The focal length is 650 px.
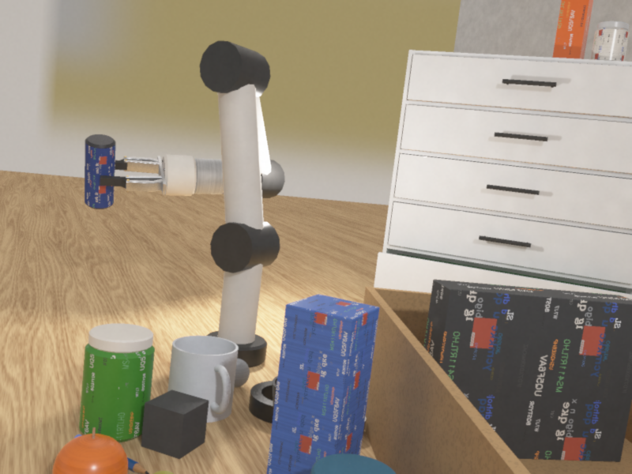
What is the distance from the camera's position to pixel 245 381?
0.96 metres

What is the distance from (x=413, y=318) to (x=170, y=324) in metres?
0.52

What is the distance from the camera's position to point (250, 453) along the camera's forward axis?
0.77 metres

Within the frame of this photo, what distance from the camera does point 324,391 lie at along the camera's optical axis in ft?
2.02

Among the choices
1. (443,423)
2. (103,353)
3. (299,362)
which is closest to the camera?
(443,423)

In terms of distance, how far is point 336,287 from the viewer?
181.3 cm

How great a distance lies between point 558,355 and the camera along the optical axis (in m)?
0.82

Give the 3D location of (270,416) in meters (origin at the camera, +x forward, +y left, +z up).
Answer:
(0.858, 0.060, -0.236)

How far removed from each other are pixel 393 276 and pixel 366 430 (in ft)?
2.75

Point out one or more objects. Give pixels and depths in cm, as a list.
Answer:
- box (538,365): 81.9 cm
- can (97,167): 118.3 cm
- jar (116,380): 73.8 cm
- cube (174,423): 73.2 cm

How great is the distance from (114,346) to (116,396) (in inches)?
2.26

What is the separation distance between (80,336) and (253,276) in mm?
328

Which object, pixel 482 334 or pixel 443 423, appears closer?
pixel 443 423

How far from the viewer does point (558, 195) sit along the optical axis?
5.244 feet

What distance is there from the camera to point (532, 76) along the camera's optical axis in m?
1.60

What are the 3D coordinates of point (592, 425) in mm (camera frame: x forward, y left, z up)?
(844, -356, -243)

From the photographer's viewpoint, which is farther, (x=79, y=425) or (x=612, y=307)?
(x=612, y=307)

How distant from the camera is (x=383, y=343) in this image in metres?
0.82
